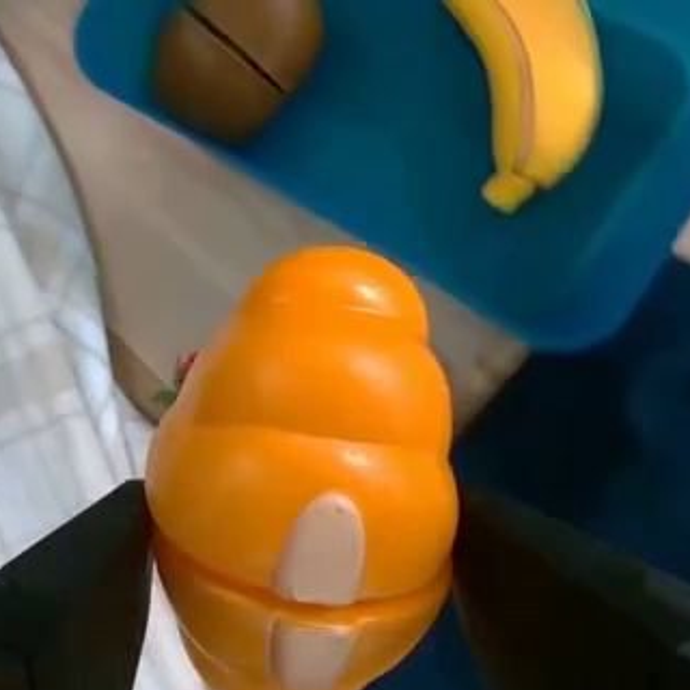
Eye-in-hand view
fingertips to the yellow banana seen at column 531, row 87 under 270 millimeters? True or false? True.
